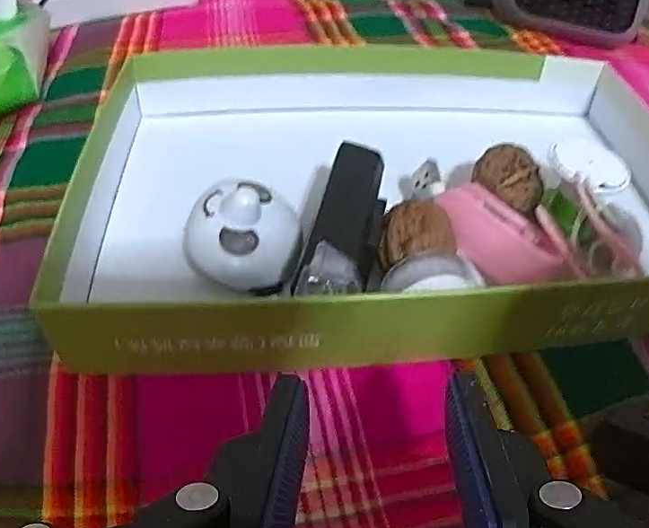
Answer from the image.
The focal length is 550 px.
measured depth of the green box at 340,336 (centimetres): 15.2
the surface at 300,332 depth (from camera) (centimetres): 15.0
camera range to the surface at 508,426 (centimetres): 15.3
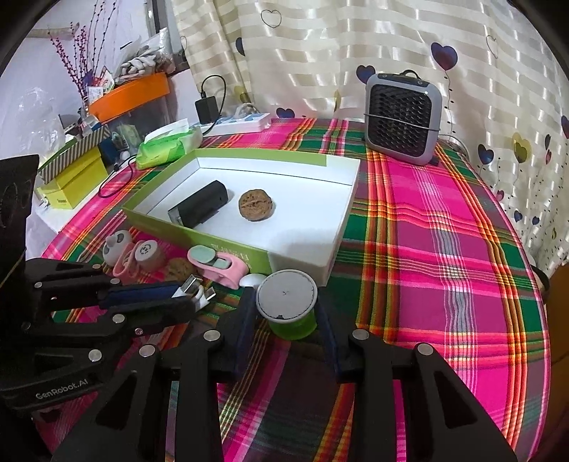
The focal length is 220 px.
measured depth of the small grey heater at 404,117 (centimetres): 23.9
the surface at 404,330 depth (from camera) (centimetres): 12.1
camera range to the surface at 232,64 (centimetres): 39.1
